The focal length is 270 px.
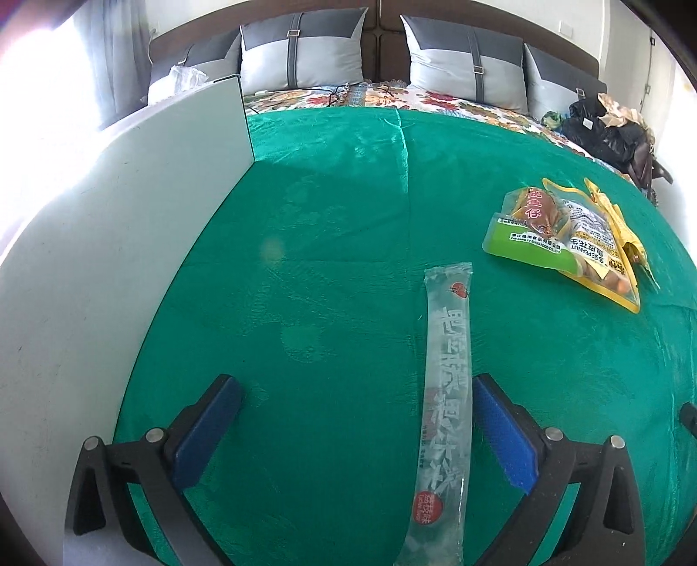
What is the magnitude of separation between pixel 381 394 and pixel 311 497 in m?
0.05

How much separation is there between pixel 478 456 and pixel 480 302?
0.264 feet

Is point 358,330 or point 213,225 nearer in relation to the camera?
point 358,330

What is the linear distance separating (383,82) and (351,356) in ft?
3.99

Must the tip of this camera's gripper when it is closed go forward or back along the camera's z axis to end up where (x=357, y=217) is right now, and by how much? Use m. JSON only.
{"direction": "forward", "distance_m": 0.047}

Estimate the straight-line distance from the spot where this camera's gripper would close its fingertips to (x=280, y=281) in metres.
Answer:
0.06

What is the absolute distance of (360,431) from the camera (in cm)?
9.9

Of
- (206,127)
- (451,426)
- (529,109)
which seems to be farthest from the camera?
(529,109)

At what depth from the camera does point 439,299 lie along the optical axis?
12.4 centimetres

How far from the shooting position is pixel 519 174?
0.23 meters

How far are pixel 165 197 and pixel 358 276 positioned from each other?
130 millimetres

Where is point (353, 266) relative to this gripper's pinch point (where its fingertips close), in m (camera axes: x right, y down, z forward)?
(0.001, -0.053, 0.021)

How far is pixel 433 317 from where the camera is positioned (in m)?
0.12

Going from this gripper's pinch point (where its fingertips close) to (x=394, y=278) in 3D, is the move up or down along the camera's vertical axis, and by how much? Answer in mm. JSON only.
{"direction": "up", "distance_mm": 45}

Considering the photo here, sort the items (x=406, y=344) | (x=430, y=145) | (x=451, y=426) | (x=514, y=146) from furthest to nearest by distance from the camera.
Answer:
(x=514, y=146)
(x=430, y=145)
(x=406, y=344)
(x=451, y=426)

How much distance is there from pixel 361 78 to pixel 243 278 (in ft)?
3.70

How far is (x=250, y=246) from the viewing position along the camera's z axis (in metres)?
0.16

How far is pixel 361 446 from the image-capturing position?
9.5cm

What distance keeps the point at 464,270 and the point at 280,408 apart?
0.11m

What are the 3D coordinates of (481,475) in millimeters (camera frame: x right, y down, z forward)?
(54, 74, 84)

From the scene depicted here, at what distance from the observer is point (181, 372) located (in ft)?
0.37

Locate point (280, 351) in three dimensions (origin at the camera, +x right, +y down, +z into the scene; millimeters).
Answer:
(-33, 25, 121)

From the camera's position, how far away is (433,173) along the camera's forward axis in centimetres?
21.8

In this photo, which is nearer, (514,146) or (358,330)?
(358,330)

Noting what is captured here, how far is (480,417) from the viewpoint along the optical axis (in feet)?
0.30

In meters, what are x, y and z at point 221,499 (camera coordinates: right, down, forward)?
(-0.055, 0.084, 0.078)

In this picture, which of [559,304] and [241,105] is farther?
[241,105]
